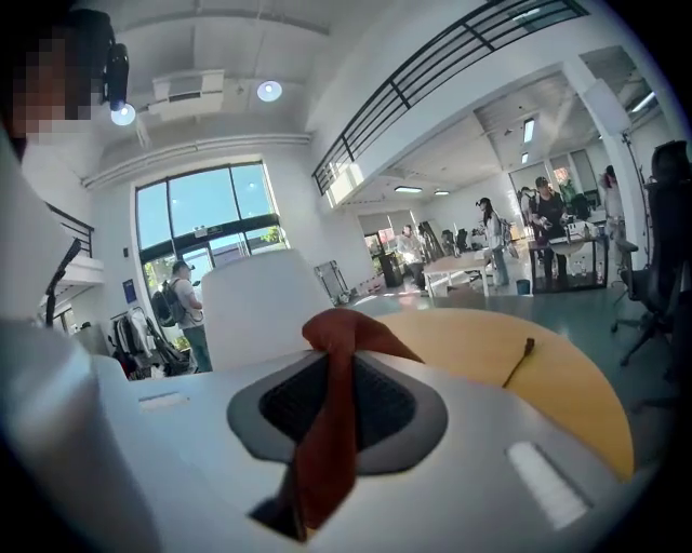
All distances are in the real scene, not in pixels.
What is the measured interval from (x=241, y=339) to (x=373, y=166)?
3039mm

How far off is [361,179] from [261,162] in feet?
9.345

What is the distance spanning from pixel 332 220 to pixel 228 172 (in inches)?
116.56

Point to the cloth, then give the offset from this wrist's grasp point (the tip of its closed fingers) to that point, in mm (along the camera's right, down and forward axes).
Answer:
[347, 335], offset (10, -11, -4)

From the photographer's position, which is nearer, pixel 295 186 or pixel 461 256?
pixel 461 256

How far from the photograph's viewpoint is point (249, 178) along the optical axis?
3438 mm

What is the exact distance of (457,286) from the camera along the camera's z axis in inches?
105.64

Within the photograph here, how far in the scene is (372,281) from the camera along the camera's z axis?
4331 mm

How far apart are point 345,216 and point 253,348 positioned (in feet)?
14.521

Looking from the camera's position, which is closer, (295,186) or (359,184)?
(359,184)

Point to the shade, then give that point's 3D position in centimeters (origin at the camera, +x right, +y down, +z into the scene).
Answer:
(260, 302), at (-7.7, 2.9, 14.0)

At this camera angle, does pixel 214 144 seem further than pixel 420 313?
Yes

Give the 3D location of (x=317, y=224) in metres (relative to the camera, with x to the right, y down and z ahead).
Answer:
(-0.640, -1.187, 3.923)

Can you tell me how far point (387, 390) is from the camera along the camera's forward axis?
6.6 cm

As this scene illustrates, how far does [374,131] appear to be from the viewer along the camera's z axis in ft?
7.268

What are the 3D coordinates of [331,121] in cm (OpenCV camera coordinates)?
(-26.1, -335.3, 286.0)

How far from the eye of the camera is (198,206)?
287.2 cm

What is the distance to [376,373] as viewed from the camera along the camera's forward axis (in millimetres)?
75

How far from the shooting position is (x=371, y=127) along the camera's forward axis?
2.262 metres
